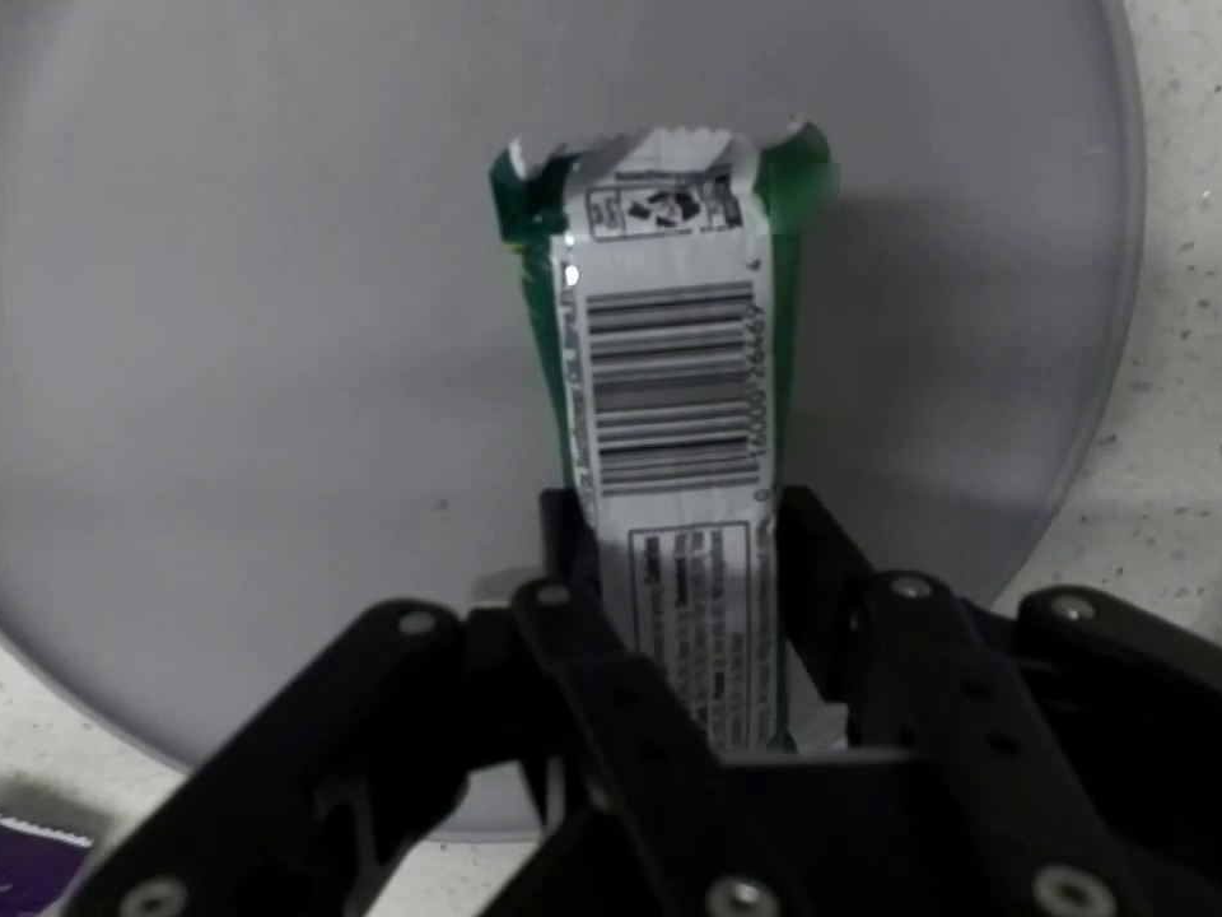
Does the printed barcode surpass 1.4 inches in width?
nope
